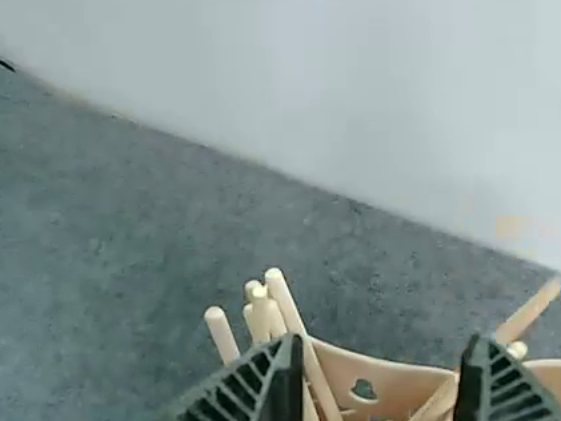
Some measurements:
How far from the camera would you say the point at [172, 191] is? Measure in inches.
19.5
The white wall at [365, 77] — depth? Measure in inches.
15.4
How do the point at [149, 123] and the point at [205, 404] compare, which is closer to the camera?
point at [205, 404]
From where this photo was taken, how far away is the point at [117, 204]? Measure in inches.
19.3
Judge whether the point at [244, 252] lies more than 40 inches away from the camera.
No.
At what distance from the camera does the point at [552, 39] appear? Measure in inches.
12.1
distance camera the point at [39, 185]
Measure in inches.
20.0
